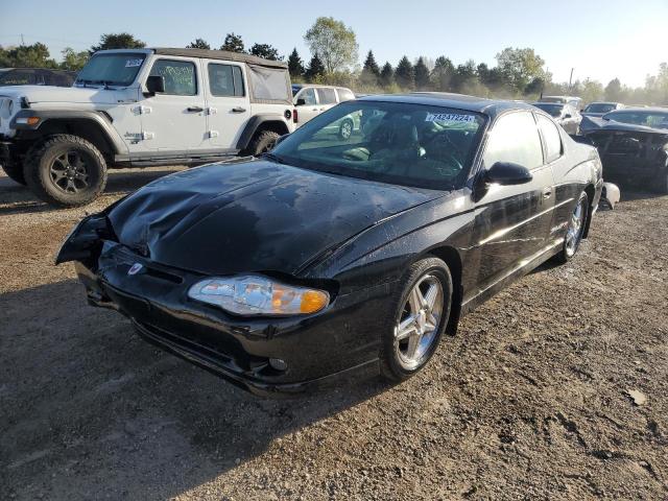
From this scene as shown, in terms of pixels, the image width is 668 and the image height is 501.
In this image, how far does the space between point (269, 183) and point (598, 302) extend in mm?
3017

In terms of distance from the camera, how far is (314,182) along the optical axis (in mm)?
3074

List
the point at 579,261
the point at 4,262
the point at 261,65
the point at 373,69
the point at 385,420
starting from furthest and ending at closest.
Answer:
the point at 373,69 > the point at 261,65 > the point at 579,261 > the point at 4,262 > the point at 385,420

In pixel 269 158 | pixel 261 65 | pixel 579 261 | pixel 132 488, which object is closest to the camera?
pixel 132 488

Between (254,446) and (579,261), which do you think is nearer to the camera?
(254,446)

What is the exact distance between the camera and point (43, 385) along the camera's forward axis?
8.86 feet

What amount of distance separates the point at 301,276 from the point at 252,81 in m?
6.66

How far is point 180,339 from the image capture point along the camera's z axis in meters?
2.39

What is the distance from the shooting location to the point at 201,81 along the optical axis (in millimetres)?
7508

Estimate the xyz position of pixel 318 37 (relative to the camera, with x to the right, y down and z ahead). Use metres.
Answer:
(-1.96, -27.62, 65.88)

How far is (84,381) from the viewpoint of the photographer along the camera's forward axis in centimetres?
275

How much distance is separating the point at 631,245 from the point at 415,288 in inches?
179

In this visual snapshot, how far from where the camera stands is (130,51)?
23.5ft

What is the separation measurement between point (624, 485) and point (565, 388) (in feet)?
2.51

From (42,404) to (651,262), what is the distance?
18.7ft

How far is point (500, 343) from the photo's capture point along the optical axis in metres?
3.46

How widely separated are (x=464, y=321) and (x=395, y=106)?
1.68 meters

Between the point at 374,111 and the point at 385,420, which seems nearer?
the point at 385,420

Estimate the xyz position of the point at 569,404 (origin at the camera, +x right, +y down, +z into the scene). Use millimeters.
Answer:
(1303, 852, 2818)

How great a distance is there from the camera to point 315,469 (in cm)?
225

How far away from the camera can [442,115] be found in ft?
11.8

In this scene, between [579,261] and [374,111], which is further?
[579,261]

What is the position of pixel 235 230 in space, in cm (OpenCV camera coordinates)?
(-48, -10, 248)
